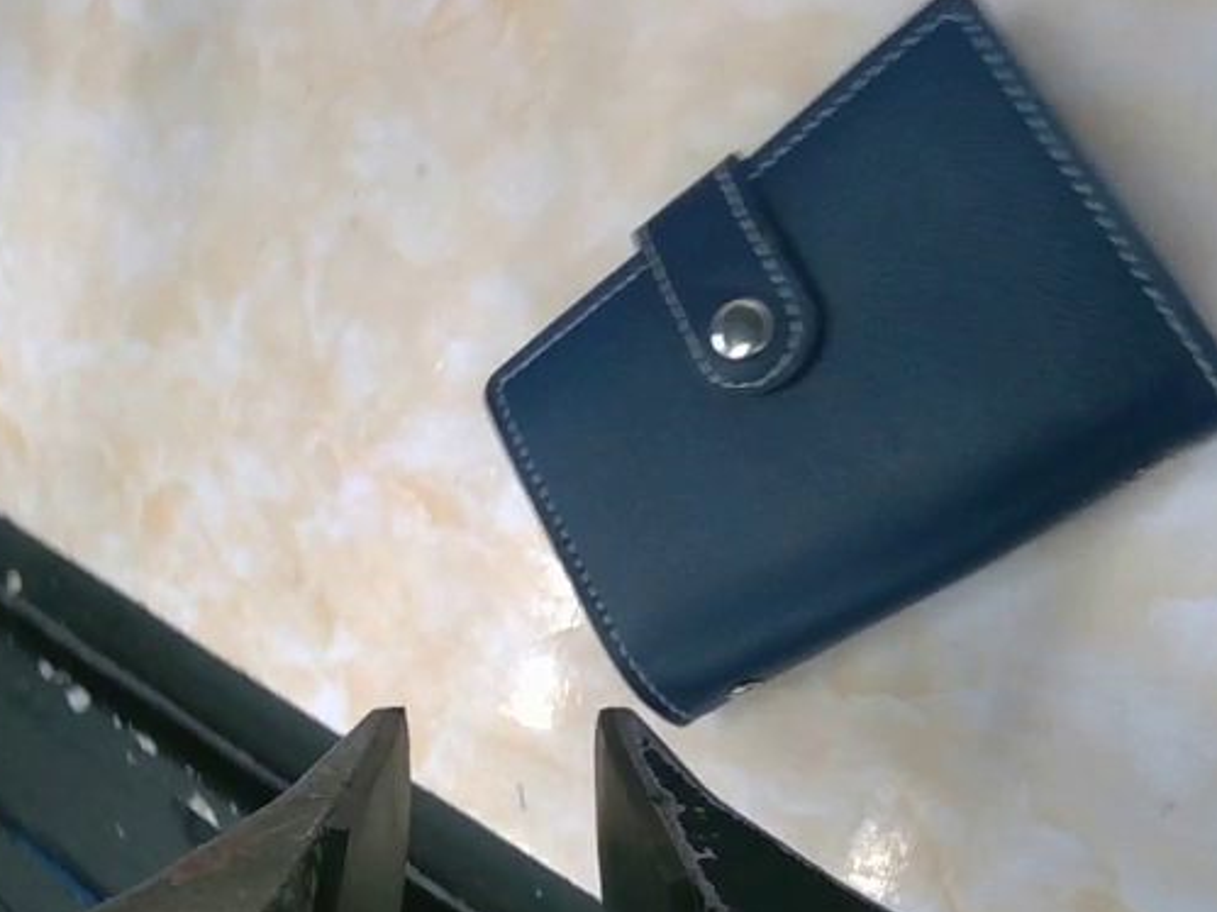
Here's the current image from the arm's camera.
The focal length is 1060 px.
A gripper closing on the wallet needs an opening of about one hundred three millimetres.
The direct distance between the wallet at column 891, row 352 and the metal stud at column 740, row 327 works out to twenty-four millimetres.
